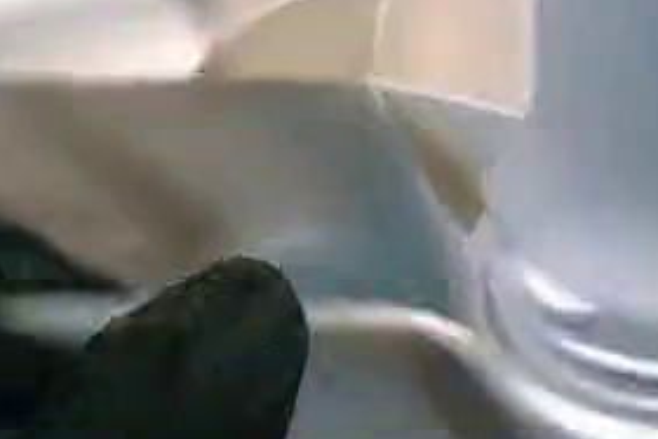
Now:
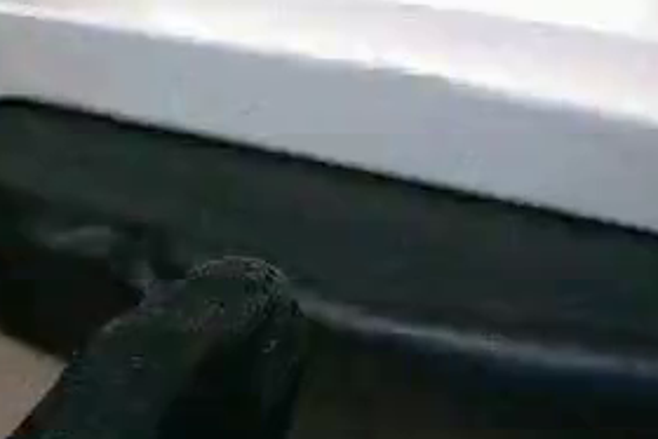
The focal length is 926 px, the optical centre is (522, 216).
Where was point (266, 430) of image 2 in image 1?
on the gripper
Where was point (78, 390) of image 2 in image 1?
on the gripper
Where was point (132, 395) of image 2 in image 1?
on the gripper
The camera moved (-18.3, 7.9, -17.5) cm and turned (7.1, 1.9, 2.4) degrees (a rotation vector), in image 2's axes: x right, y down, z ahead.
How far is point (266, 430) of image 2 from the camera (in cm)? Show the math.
Same point in image 1: it moves with the camera, so can't triangulate
Depth ≈ 8.8 cm
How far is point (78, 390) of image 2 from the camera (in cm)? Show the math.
Same point in image 1: it moves with the camera, so can't triangulate
Depth ≈ 7.1 cm
